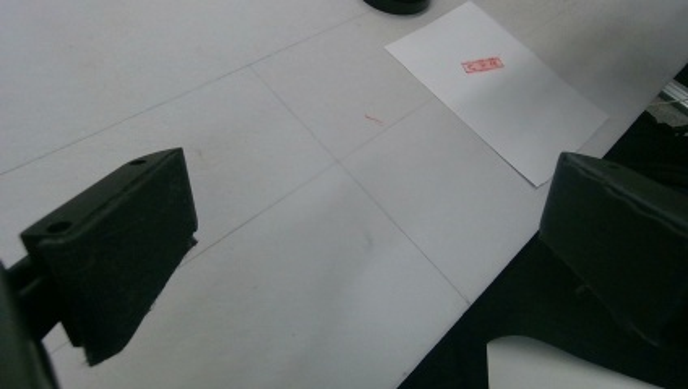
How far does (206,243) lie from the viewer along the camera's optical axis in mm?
176

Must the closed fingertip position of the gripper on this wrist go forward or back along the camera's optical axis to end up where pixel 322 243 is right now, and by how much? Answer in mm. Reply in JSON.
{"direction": "forward", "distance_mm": 78}

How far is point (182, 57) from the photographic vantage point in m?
0.23

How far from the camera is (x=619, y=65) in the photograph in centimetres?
30.3

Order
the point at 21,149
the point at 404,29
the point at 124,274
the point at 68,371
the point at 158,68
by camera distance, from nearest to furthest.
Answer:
the point at 124,274 → the point at 68,371 → the point at 21,149 → the point at 158,68 → the point at 404,29

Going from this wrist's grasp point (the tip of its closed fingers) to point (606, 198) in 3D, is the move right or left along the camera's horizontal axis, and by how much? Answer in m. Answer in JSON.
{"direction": "right", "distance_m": 0.047}

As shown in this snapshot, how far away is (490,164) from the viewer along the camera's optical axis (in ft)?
0.75

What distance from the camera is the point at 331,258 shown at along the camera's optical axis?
0.18m

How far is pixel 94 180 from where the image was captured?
0.589ft

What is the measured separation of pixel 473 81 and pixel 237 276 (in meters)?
0.21

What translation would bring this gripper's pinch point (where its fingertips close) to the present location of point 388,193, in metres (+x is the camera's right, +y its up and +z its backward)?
(0.021, -0.004, -0.099)

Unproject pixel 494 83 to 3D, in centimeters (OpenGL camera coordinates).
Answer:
(11.3, 8.4, -26.5)

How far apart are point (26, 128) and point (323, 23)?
0.643 ft

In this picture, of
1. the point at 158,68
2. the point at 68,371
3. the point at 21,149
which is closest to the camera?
the point at 68,371

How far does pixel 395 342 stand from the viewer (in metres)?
0.17

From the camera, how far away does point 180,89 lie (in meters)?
0.21

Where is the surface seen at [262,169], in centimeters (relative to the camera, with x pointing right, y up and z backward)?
(-4.6, 1.4, -19.9)

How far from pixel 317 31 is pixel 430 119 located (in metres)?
0.11

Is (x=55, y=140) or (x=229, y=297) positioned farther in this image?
(x=55, y=140)

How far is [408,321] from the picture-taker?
175mm

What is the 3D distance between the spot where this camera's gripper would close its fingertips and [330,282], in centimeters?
8.6

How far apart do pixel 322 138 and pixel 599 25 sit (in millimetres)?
300

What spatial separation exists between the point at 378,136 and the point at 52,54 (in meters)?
0.20

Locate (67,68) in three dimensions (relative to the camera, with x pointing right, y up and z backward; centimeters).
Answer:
(-16.4, 7.5, -20.7)

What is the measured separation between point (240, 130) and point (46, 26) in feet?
0.47

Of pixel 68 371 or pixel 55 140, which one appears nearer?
pixel 68 371

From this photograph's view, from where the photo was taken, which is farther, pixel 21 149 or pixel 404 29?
pixel 404 29
